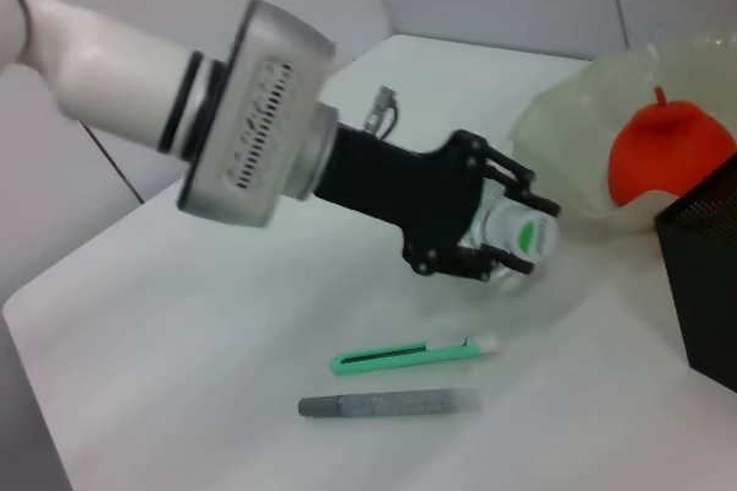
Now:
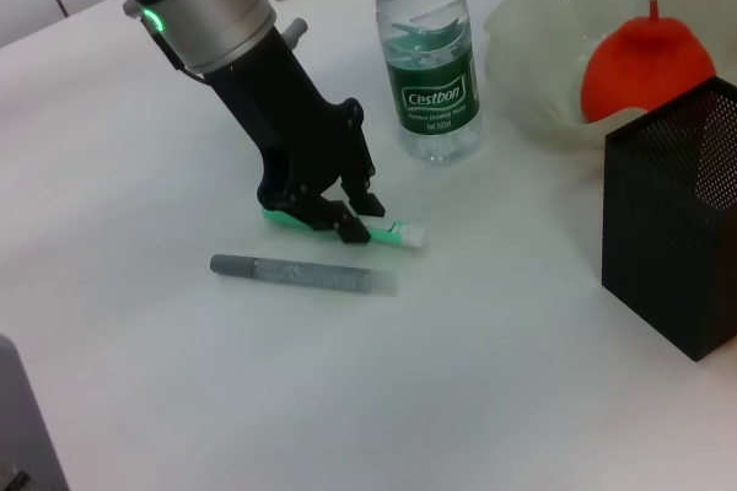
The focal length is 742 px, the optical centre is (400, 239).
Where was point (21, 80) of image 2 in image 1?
[108, 267]
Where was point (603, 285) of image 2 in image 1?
[691, 366]
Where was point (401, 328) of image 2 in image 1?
[493, 443]
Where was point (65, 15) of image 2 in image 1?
[141, 202]
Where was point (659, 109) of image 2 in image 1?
[701, 183]
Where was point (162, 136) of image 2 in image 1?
[239, 295]
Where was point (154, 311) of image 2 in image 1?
[251, 464]
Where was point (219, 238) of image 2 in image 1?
[303, 382]
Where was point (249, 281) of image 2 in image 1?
[337, 420]
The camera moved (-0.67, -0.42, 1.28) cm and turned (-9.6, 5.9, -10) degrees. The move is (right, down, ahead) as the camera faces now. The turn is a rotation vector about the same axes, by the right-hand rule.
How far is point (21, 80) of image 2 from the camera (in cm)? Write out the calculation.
Same point in image 1: (108, 267)
Lens distortion: small
With the camera's turn undone = (108, 267) rotated by (9.6, -5.9, 10) degrees = (22, 79)
Parallax in x = 22 − 21 = 1 px, too small to triangulate
Depth ≈ 74.9 cm
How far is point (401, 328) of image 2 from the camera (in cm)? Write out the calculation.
Same point in image 1: (493, 443)
Lens distortion: small
With the camera's turn undone = (493, 443) rotated by (9.6, -5.9, 10) degrees = (390, 320)
Parallax in x = 390 − 401 = -11 px
Pixels from centre = 390 − 400 = -10 px
Depth = (focal length × move right − pixels from centre × move ahead) / parallax = (742 × (-0.67) − (-10) × 1.28) / (-11) = (-497.14 − (-12.8)) / (-11) = -484.34 / (-11) = 44.0 cm
